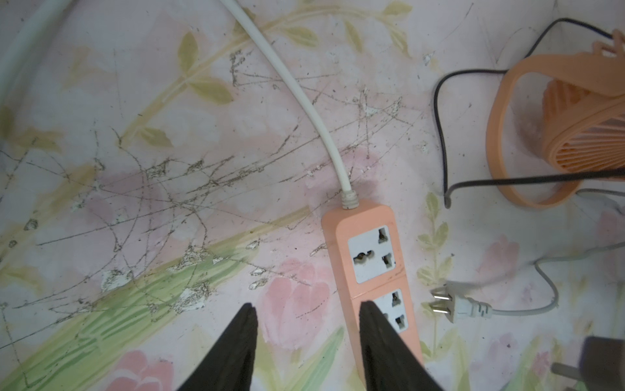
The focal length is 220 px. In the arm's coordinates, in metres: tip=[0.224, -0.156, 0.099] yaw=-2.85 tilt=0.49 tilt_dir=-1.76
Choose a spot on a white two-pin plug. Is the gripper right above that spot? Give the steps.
White two-pin plug: pixel (449, 306)
Where the gripper would land: (282, 253)
Error right in the image ≈ 0.160 m
Error up in the image ≈ -0.058 m
Image right, in the arm's axes = (cos(yaw), sin(yaw)) = (cos(-2.85), sin(-2.85)) = (-0.958, -0.287)
Image up, in the arm's axes = (-sin(yaw), cos(yaw)) = (0.287, -0.958)
Move = error right · image right + error up · image up = 0.160 · (-0.958, -0.287) + (-0.058) · (0.287, -0.958) = (-0.170, 0.010) m
Target = tip + move = (0.224, -0.156) + (-0.170, 0.010) = (0.054, -0.146) m
Distance to move = √((-0.170)² + 0.010²) = 0.170 m
Lined up (within 0.02 m)? 0.170 ≥ 0.02, so no
